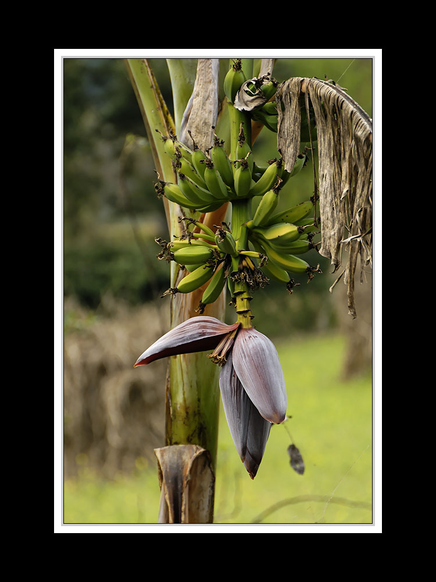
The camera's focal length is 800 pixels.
<question>How far do you reckon the banana stalk seen at (195, 366) is from the banana plant seen at (240, 247)? Tell me briefly.</question>
<answer>Estimated: 30 centimetres.</answer>
<question>Need depth of the banana bunch seen at (216, 175) from the camera. Tell me briefly.</question>
<answer>Approximately 147 centimetres.</answer>
<question>What's the depth of the banana plant in this frame? Tell me briefly.</question>
<answer>Around 147 centimetres.</answer>
<question>Quick one: depth of the dried leaf sheath seen at (333, 169)? Tell me briefly.</question>
<answer>146 centimetres from the camera.</answer>
